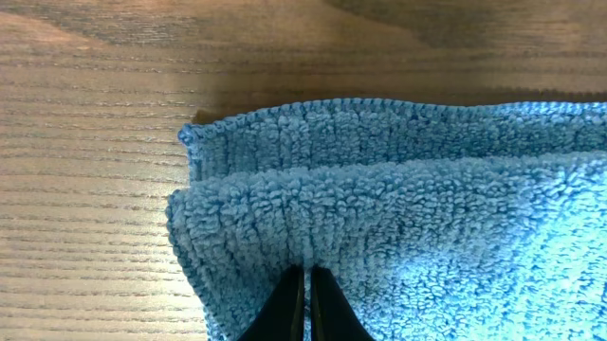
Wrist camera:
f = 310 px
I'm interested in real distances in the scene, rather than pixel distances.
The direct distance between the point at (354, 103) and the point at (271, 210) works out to four centimetres.
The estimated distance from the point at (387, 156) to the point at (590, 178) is five centimetres.
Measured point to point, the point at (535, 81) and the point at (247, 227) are nine centimetres apart.
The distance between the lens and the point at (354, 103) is eight centimetres.
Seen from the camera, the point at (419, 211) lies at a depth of eight centimetres.
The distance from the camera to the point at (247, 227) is eight centimetres.
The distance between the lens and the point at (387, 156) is eight centimetres.
